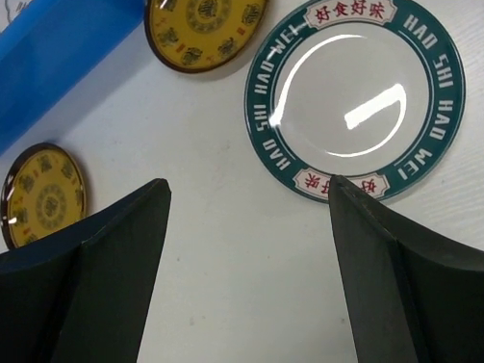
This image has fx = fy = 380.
the bin seen at [39, 45] left/right of gripper:
Left.
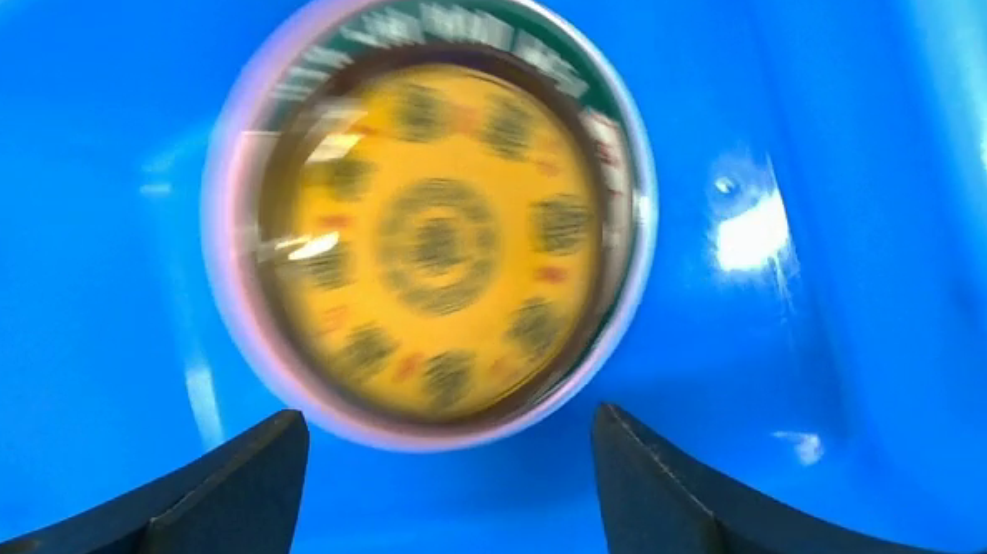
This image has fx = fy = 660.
the pink plate seen at [282, 345] left/right of gripper:
Left.
